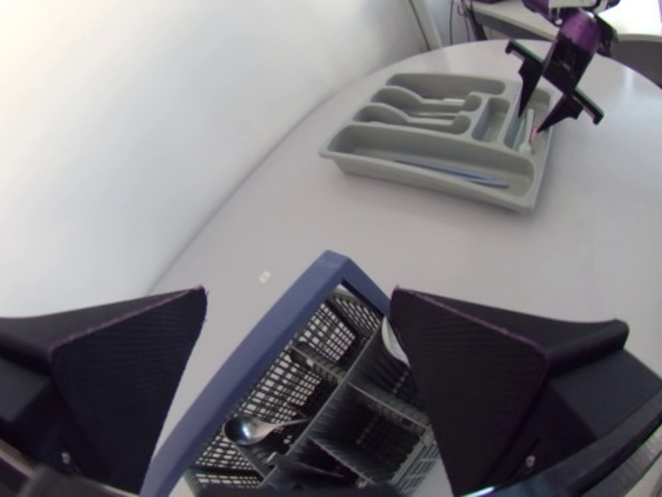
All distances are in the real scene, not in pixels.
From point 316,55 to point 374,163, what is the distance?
51.6cm

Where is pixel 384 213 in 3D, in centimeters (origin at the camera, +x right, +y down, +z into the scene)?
(7.8, -5.1, 45.3)

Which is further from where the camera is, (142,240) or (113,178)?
(142,240)

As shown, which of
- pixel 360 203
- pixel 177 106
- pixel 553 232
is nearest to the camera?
pixel 553 232

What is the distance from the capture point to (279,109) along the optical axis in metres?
0.721

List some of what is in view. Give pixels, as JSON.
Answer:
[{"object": "metal spoon", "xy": [254, 431]}, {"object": "basket", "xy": [272, 329]}]

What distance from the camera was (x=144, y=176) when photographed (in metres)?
0.539

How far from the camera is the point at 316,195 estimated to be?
1.792ft

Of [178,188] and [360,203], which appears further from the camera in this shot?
[178,188]

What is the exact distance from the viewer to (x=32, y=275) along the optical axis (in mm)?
404

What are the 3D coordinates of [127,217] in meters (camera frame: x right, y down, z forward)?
(-0.411, -0.057, 0.536)

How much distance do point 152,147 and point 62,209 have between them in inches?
8.90

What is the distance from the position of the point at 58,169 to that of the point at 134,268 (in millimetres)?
269

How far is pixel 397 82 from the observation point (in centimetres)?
59.2

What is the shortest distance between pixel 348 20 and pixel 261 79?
39.5 cm

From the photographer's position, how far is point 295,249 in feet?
1.606

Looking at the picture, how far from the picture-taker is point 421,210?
424 mm

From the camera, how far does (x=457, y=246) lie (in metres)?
0.367
